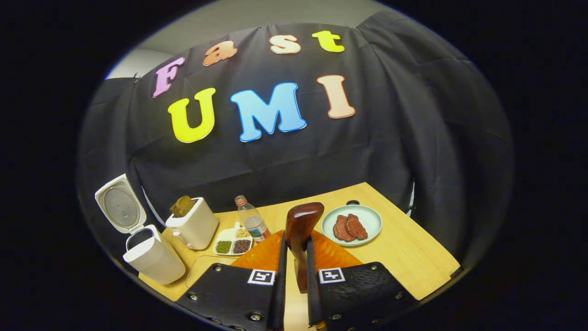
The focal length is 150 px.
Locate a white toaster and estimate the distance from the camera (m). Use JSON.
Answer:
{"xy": [193, 225], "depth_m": 0.417}

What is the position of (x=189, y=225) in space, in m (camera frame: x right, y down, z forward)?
(-0.387, 0.247, 0.398)

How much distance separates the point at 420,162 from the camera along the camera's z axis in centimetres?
59.5

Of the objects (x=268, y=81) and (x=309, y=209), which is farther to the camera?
(x=268, y=81)

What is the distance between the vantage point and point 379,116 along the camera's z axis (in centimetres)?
73.0

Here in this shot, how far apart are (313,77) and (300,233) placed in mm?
887

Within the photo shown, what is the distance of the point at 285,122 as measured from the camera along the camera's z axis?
762 millimetres

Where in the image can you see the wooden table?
(413, 257)

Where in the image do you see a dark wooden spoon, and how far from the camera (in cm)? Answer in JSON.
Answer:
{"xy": [301, 221], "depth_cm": 8.9}

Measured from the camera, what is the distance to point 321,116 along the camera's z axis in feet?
2.520

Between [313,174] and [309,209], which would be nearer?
[309,209]

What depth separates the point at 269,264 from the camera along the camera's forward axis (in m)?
0.074

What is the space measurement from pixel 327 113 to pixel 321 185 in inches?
18.91

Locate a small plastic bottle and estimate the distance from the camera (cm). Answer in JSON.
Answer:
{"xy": [250, 221], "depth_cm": 38.6}

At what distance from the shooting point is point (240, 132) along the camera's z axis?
2.457ft

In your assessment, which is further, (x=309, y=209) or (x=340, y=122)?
(x=340, y=122)

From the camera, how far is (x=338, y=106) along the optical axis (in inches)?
29.51

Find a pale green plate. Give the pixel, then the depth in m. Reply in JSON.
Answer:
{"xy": [367, 216], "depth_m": 0.453}

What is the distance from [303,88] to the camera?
71.7 centimetres

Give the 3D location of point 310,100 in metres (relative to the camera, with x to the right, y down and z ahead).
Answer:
(0.090, -0.410, 0.740)

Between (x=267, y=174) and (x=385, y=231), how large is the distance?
2.196 ft

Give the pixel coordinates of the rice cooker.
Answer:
(151, 259)

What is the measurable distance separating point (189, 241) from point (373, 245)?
2.110 feet
